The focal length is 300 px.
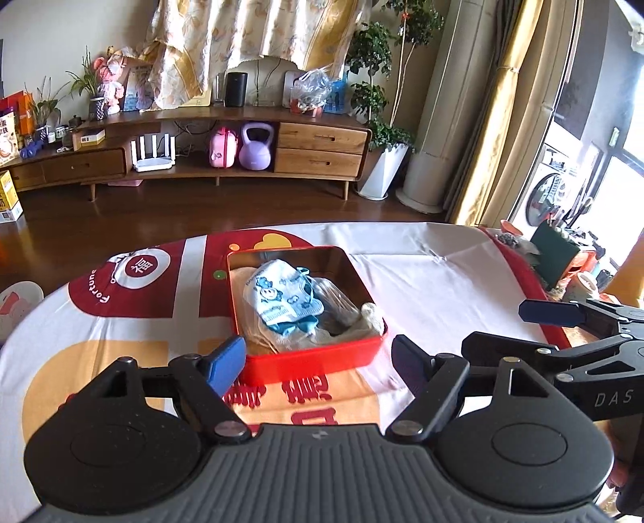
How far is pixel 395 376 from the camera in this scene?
36.9 centimetres

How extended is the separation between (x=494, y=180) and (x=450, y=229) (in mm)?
1272

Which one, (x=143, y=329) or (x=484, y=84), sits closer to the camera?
(x=143, y=329)

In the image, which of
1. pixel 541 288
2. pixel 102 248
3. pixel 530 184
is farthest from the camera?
pixel 530 184

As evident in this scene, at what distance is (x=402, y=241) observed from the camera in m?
0.632

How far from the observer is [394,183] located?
201.6 cm

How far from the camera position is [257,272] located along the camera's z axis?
0.404 metres

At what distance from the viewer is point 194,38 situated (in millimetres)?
1144

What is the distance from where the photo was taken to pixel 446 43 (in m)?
1.289

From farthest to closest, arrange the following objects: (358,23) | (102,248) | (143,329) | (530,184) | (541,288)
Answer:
(530,184)
(358,23)
(102,248)
(541,288)
(143,329)

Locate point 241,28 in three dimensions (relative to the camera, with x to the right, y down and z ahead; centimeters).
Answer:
(-40.3, -125.1, 117.0)

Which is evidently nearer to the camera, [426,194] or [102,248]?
[102,248]

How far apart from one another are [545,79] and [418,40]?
0.792 m

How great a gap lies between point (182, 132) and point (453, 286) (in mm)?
1714

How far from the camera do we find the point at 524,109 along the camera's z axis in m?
1.261

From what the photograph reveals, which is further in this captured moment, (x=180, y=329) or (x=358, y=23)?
(x=358, y=23)

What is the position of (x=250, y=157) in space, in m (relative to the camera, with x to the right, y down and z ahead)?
(-0.361, -0.585, 1.504)

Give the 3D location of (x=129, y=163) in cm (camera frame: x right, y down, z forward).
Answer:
(-103.8, -57.3, 134.9)

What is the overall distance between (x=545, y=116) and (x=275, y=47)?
62.24 inches

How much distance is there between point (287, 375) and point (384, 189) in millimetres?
1721

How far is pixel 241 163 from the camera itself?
1.546 metres

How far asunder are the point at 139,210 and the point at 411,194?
1672mm

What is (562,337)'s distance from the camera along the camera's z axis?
0.438 metres
